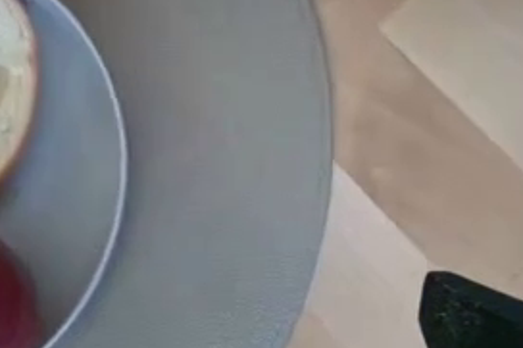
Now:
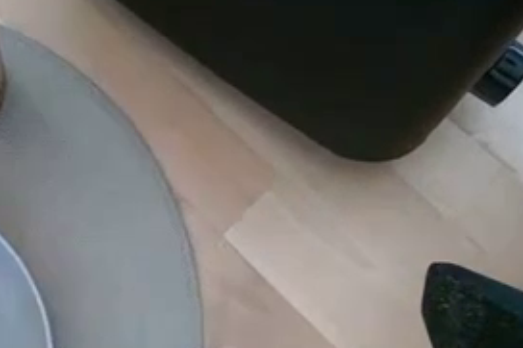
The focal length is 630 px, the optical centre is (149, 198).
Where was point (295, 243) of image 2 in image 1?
[474, 30]
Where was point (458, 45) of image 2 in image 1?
out of view
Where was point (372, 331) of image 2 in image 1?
out of view
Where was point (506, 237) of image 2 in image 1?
out of view
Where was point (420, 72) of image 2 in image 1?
out of view
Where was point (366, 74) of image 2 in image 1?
out of view
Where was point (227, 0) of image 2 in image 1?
out of view
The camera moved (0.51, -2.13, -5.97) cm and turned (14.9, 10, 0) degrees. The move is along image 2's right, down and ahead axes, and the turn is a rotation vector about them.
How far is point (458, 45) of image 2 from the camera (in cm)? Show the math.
In image 1: out of view, so can't triangulate
Estimated depth: about 22.4 cm
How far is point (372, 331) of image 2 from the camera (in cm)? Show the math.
In image 1: out of view, so can't triangulate
Estimated depth: about 31.0 cm
